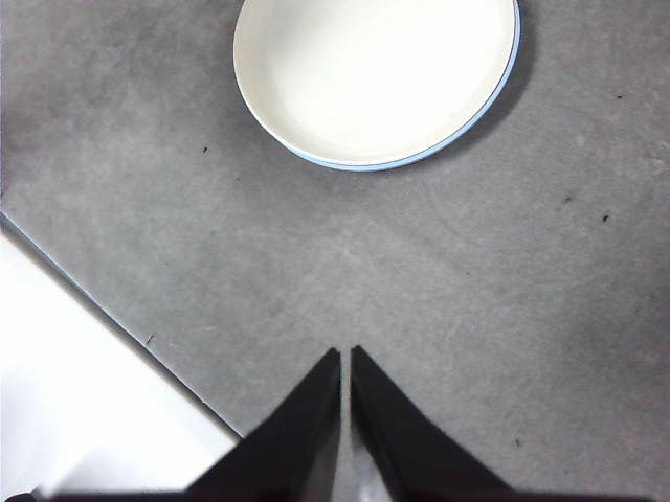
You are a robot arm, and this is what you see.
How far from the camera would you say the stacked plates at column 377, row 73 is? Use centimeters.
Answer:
36.0
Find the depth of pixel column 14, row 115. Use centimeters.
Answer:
46.3
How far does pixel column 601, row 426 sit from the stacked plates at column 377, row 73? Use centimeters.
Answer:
28.0
